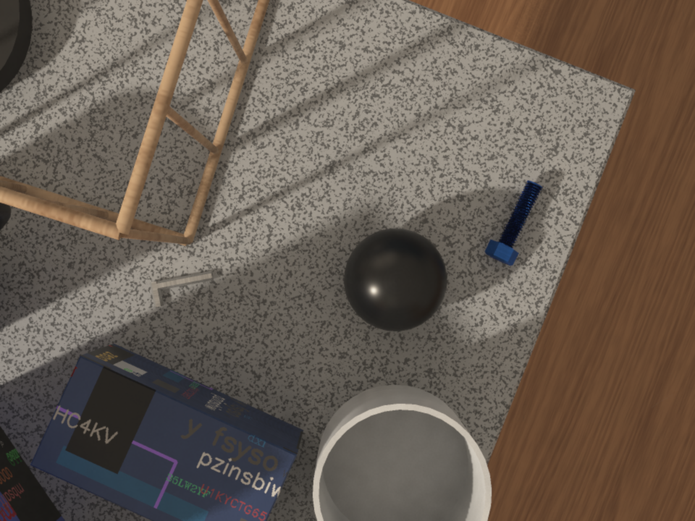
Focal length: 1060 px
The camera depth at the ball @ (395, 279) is 21.9 inches.
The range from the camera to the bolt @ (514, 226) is 23.7 inches.
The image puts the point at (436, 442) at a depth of 24.0 inches.
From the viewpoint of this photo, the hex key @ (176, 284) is 23.9 inches away.
